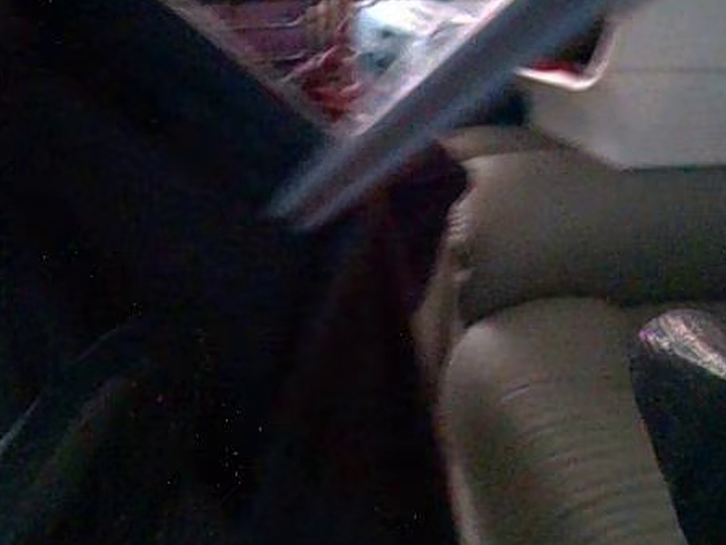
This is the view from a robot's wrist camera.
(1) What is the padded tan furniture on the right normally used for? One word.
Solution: Sitting
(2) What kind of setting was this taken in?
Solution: It looks like a dim interior with padded tan upholstery, possibly a vehicle or a sofa area.
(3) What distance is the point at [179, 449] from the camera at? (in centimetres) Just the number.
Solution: 8.8
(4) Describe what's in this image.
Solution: A dark, blurry view with a large black area on the left, a greyish bar running diagonally near the top, some red and white items behind it, and tan padded upholstery on the right.
